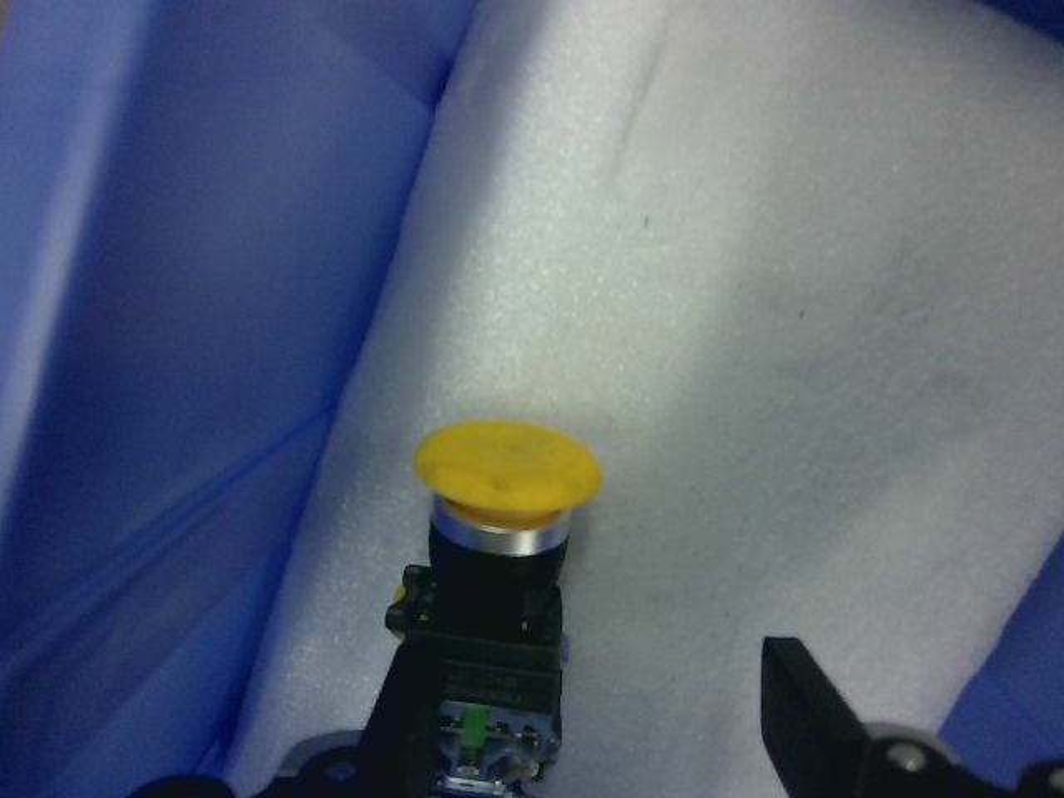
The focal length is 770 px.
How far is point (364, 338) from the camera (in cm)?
17.6
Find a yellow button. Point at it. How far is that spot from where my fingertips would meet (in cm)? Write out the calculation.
Where the fingertips would meet: at (596, 678), depth: about 16.0 cm
Yellow button: at (507, 469), depth: about 15.5 cm
Ahead = object depth - fingertip depth = 15.5 - 16.0 = -0.5 cm
Right of the fingertips: about -1.8 cm
Down from the fingertips: about -4.4 cm
Total distance = sqrt(ahead^2 + right^2 + down^2) = sqrt((-0.5)^2 + (-1.8)^2 + (-4.4)^2) = 4.8 cm
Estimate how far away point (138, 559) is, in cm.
10.8
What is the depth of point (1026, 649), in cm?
17.9
